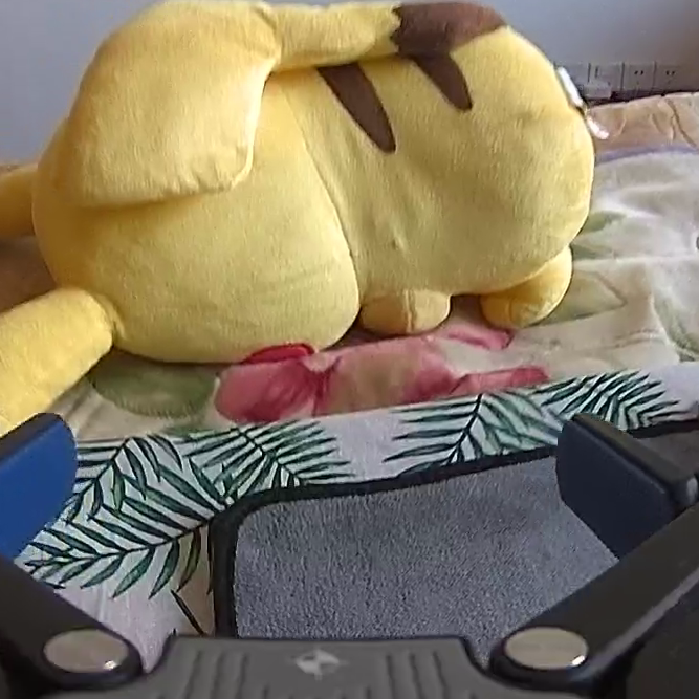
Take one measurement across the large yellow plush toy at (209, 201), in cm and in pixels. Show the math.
Physical size: about 22.6 cm
Opposite edges: (165, 1), (245, 359)
Size in the image = sqrt((245 - 165)^2 + (359 - 1)^2) = 367 px
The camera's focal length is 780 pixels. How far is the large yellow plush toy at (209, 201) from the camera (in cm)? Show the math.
Distance from the camera = focal length * physical size / size in the image = 780 * 22.6 / 367 = 48.0 cm
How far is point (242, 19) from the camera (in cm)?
46.1
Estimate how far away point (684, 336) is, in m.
0.508
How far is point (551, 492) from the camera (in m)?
0.354
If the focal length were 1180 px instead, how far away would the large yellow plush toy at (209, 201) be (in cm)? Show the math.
Distance from the camera = focal length * physical size / size in the image = 1180 * 22.6 / 367 = 72.7 cm
